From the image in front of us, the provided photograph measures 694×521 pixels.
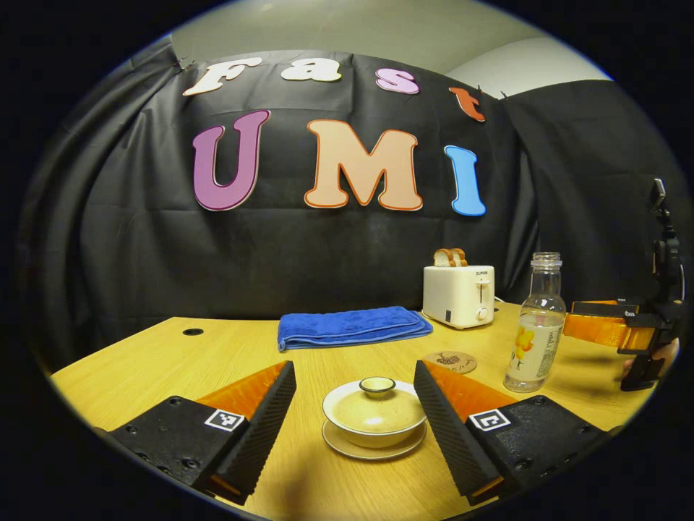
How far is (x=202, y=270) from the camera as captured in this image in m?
0.577

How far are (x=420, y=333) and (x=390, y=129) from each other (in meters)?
0.703

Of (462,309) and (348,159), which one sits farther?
(348,159)

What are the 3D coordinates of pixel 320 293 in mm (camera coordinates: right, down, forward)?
(-74, 105, 640)

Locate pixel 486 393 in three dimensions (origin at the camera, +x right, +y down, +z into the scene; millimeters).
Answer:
(75, 82, 89)

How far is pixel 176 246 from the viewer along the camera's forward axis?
0.544 metres

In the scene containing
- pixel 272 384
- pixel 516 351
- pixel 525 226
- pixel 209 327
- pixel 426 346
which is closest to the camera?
pixel 272 384

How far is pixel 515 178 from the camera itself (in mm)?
678

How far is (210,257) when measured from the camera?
582 millimetres

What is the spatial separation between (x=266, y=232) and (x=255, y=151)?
0.262 meters

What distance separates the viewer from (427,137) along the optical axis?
0.670 meters

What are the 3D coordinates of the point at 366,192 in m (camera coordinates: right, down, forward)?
(0.056, -0.223, 0.638)

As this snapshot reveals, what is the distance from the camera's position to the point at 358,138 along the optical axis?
24.76 inches

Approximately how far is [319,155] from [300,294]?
45.7 cm

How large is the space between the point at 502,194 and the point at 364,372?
32.30 inches

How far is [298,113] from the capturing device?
597 millimetres

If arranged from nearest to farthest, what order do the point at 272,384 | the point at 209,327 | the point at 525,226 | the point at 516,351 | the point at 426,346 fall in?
1. the point at 272,384
2. the point at 516,351
3. the point at 426,346
4. the point at 209,327
5. the point at 525,226

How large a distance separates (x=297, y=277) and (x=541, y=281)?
562 millimetres

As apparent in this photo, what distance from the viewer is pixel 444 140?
26.78 inches

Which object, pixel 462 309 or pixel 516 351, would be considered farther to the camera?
pixel 462 309

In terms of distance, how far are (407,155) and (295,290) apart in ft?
1.910

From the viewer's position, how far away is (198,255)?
57.1cm
